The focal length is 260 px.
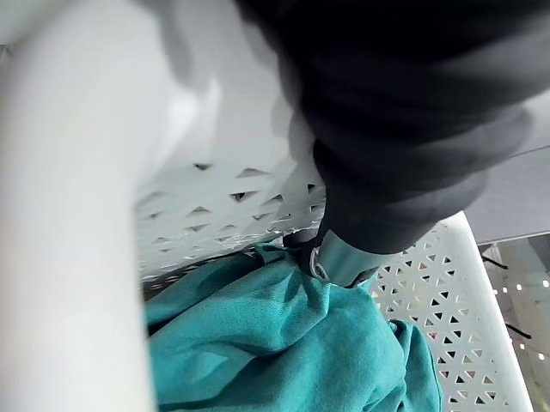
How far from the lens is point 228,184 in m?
0.07

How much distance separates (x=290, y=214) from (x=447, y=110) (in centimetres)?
6.5

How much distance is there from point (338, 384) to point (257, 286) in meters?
0.05

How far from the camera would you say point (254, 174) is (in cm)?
7.0

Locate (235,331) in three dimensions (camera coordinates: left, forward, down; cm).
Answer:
(1.9, 10.3, 4.7)

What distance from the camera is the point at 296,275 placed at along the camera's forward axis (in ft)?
0.38

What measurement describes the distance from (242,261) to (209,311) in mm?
32

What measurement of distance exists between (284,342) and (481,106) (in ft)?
0.33

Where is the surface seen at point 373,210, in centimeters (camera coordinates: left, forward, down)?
(-2.3, 6.6, -0.1)

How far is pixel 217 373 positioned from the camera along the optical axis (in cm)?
10.1

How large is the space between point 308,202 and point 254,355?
6.5cm

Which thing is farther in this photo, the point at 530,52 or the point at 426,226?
the point at 426,226

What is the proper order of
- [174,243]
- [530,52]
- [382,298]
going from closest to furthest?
[530,52], [174,243], [382,298]

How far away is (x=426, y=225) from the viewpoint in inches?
2.69

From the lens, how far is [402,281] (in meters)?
0.23

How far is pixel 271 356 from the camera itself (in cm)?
10.6

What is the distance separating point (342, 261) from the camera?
9.4 cm

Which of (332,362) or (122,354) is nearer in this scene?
(122,354)

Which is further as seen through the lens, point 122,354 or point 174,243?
point 174,243

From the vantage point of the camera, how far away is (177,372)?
0.10 m

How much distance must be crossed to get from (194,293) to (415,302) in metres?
0.20

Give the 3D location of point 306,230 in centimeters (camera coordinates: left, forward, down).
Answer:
(-1.1, 12.1, 0.8)

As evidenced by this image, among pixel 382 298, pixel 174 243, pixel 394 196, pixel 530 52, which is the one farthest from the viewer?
pixel 382 298
